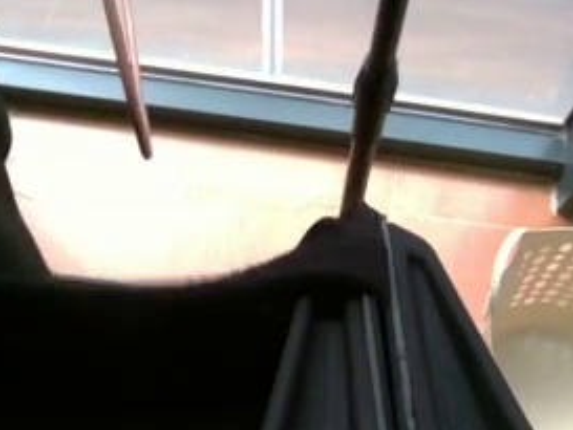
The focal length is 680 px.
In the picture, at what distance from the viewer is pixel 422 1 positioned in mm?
1103

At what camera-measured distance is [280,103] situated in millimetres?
1296

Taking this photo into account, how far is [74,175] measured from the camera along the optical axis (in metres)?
1.27

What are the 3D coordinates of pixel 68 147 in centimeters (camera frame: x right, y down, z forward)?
(-40.2, -12.1, 129.0)

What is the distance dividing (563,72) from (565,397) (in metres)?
0.57

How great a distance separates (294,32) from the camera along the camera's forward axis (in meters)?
1.20

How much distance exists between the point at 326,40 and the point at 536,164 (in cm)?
45.5

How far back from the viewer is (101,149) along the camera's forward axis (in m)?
1.29

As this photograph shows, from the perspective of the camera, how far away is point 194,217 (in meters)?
1.24

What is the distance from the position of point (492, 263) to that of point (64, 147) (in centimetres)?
81.4

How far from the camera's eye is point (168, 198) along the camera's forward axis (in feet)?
4.11

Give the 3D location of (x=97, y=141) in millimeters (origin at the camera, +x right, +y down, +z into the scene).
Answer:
(-350, -134, 1298)

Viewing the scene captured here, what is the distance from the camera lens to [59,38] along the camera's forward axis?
1.32 m

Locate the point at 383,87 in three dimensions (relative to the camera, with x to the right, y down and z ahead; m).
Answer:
(0.073, -0.095, 0.518)

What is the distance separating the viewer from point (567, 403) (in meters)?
1.13

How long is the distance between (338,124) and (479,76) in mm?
268

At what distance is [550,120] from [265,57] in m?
0.55

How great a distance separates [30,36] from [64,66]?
0.263ft
